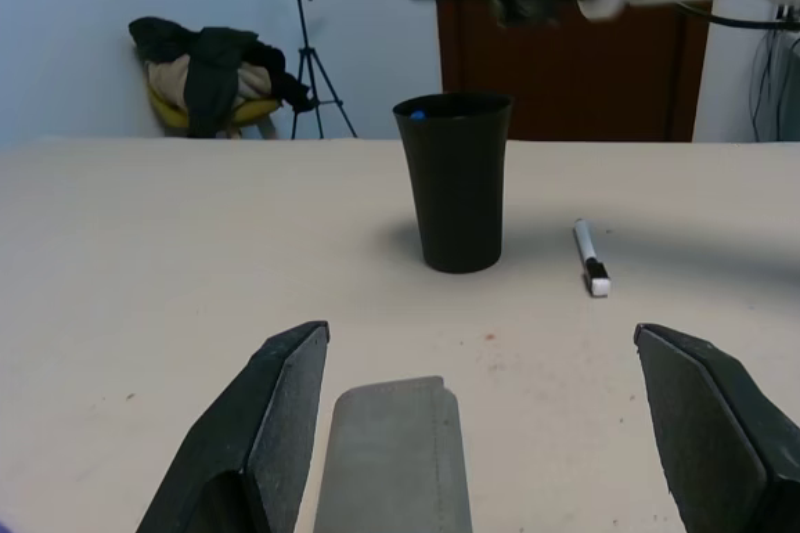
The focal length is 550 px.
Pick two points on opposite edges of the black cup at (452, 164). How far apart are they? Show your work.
Actual span ~ 13.0 cm
Endpoints: (452, 94), (452, 272)
Span in the image = 272 - 94 = 178 px
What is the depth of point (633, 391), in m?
0.274
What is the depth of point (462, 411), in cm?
27.3
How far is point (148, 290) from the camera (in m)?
0.420
